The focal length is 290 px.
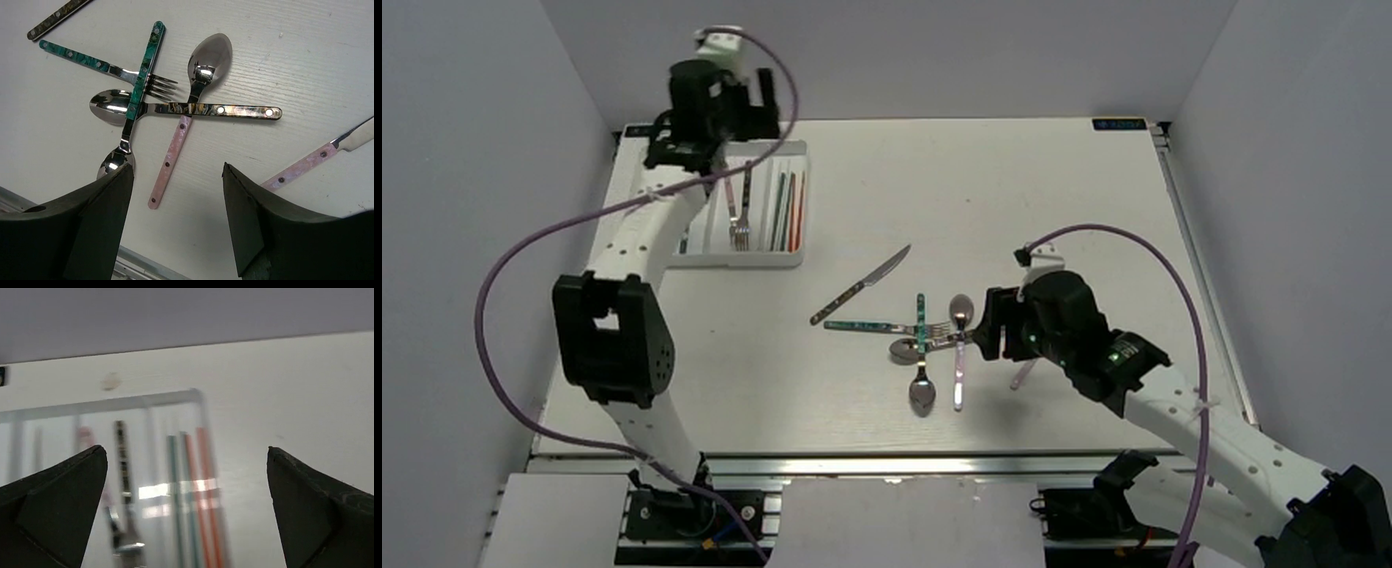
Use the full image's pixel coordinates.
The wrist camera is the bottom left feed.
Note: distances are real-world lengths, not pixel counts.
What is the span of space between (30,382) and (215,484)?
1.022ft

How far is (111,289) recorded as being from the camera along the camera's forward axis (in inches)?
13.06

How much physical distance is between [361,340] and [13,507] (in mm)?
551

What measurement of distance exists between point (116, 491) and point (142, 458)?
0.05 meters

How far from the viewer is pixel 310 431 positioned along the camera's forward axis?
1.376 feet

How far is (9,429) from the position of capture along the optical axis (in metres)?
0.41

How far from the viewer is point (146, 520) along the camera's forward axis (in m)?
0.37

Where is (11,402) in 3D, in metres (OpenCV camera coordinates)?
(-0.255, -0.037, 0.423)

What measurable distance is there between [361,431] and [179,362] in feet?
0.97

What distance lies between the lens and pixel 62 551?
0.344 ft

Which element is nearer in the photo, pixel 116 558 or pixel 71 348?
pixel 116 558

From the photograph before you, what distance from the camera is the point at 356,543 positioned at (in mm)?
64

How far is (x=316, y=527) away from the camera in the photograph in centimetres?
8.6

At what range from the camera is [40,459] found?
39.5 centimetres

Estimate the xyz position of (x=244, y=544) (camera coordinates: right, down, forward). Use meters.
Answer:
(0.073, 0.148, 0.369)

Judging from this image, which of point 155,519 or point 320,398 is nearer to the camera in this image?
point 155,519

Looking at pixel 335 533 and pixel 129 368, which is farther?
pixel 129 368

